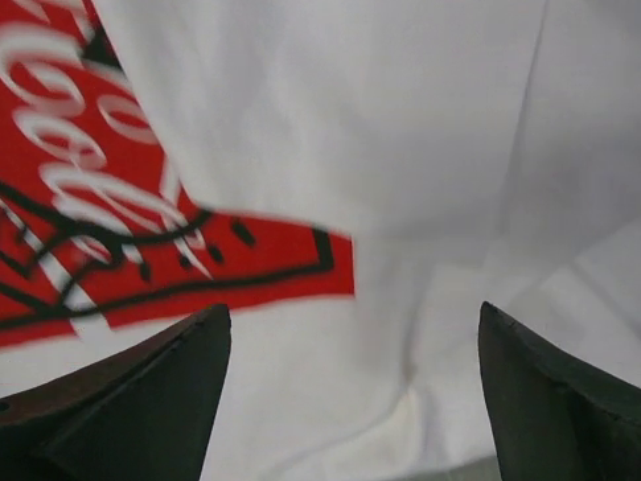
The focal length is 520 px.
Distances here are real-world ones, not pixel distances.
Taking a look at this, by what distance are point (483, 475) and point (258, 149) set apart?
0.614 ft

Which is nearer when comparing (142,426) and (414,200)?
(142,426)

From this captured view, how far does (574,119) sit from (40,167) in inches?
9.06

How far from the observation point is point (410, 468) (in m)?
0.253

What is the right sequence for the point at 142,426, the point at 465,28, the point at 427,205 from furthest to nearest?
the point at 427,205, the point at 465,28, the point at 142,426

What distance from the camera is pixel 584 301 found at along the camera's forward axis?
20.8 cm

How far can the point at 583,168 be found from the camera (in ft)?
0.632

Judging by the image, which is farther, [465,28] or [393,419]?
[393,419]

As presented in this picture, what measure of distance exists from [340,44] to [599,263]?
13.6 cm

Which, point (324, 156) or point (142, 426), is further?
point (324, 156)

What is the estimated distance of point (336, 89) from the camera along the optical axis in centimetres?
20.6

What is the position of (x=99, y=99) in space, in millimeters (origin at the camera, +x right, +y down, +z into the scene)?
(-93, -60, 231)

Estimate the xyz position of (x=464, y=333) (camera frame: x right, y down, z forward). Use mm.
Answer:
(64, 41, 225)

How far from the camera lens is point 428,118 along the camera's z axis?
20.1 centimetres

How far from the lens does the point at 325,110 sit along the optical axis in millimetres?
210

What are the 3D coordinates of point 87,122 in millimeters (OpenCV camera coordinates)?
(-100, -51, 235)

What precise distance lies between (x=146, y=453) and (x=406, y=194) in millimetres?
145

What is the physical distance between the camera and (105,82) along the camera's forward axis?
0.228 meters

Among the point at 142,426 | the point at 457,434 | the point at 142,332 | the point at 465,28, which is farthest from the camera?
the point at 142,332

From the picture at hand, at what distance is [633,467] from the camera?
56 millimetres

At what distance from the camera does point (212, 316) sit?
0.448ft

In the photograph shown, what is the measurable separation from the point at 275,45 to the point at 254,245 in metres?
0.084

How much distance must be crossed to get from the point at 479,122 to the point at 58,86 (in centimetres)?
17.7
